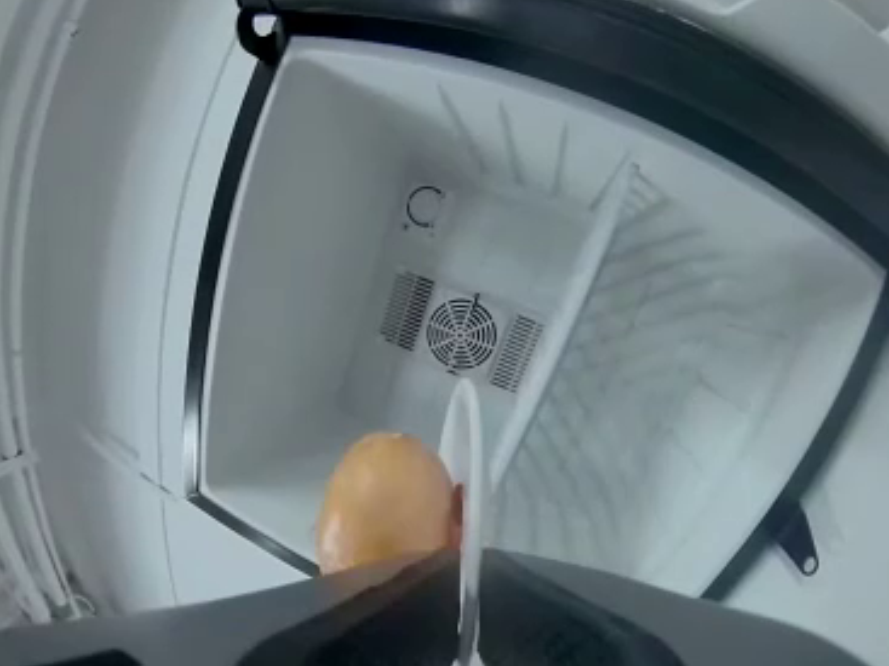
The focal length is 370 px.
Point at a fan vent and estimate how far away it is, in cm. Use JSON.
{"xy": [461, 333], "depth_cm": 41.9}
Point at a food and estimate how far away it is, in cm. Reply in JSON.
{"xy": [391, 502], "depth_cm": 13.7}
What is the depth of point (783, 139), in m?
0.13
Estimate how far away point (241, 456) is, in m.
0.32
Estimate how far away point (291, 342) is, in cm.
33.6
